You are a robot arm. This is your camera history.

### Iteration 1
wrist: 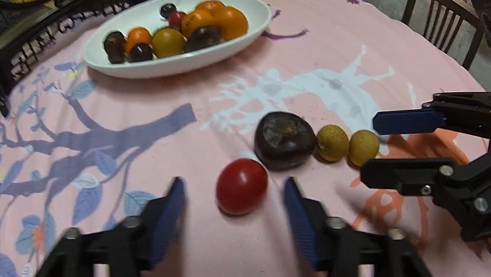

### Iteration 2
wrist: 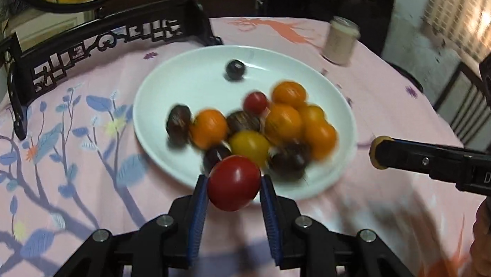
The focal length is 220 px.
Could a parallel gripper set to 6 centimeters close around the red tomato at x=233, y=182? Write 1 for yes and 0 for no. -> 1
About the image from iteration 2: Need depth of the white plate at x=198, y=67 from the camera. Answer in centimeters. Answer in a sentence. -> The image puts the white plate at x=198, y=67 at a depth of 30.2 centimeters.
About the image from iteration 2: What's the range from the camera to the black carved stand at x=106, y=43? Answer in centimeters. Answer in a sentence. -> The black carved stand at x=106, y=43 lies at roughly 30.3 centimeters from the camera.
